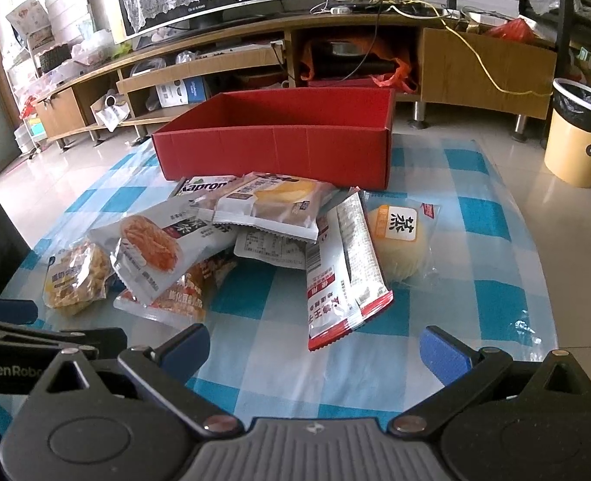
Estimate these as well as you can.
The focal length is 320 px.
Prompt: Give an estimate of the distance between the round yellow cake pack at (398, 238) and pixel (93, 302).
Response: Roughly 28.6 cm

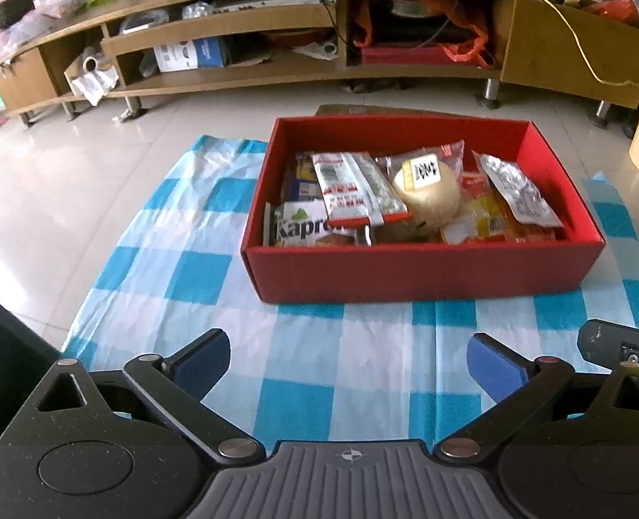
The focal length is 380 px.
Prompt: Give an estimate of the distance between the red box at (403, 272) and the green-and-white packet at (302, 227).
Response: Roughly 8.5 cm

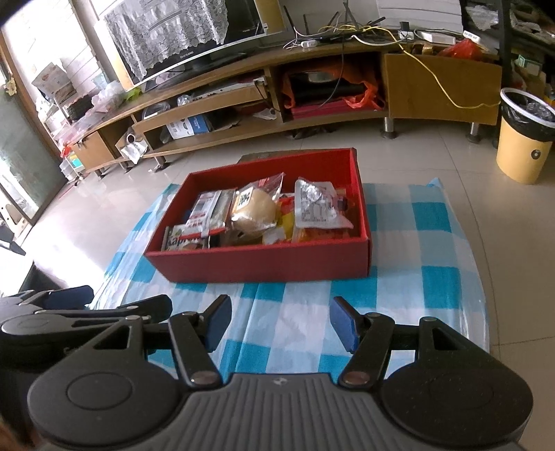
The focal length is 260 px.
Prompt: Give an estimate of the distance between the blue-and-white checked cloth at (291, 323) and the long wooden TV stand at (271, 87).
Response: Roughly 82.3 cm

